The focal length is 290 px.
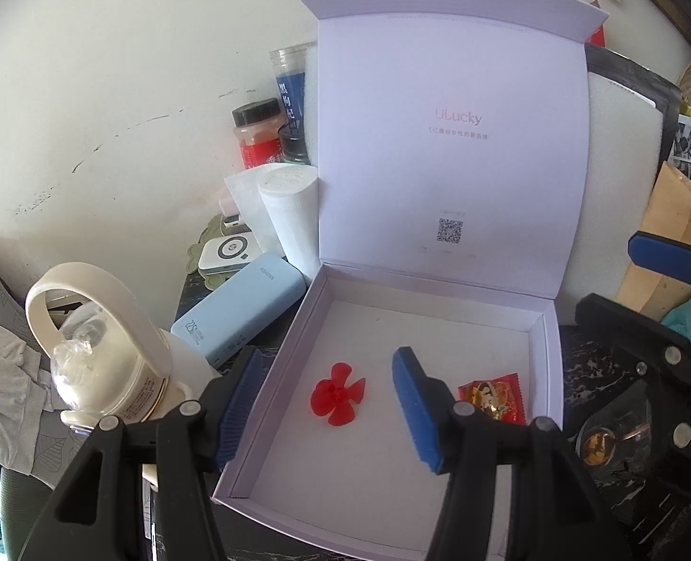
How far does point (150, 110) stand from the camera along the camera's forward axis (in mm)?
291

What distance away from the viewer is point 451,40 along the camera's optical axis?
15.0cm

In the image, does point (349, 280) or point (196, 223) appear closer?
point (349, 280)

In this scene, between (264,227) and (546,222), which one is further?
(264,227)

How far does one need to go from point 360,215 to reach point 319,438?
190 mm

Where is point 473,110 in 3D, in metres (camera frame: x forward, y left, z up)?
(0.172, -0.095, 0.122)

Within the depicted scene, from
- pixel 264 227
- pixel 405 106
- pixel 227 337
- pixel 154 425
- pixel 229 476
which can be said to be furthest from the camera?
pixel 264 227

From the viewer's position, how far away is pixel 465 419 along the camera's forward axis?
0.233 ft

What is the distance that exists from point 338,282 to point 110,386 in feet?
0.71

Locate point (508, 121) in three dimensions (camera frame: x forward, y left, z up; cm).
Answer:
(16.6, -12.2, 11.4)

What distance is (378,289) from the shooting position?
27.3 cm

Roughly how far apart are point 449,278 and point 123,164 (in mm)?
486

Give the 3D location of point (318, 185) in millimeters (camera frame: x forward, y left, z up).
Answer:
(238, 23, 81)

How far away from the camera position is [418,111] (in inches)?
7.32

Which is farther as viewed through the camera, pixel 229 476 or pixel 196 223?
pixel 196 223

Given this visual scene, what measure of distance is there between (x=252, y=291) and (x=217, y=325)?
0.05 meters

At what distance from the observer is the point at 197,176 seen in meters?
0.38

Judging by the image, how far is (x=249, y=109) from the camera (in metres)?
0.28

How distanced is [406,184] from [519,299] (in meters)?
0.14

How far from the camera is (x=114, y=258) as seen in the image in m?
0.47

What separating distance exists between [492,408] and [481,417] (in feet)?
0.51

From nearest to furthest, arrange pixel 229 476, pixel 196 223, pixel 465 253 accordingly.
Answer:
pixel 229 476
pixel 465 253
pixel 196 223

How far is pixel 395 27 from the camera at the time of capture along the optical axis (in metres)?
0.16
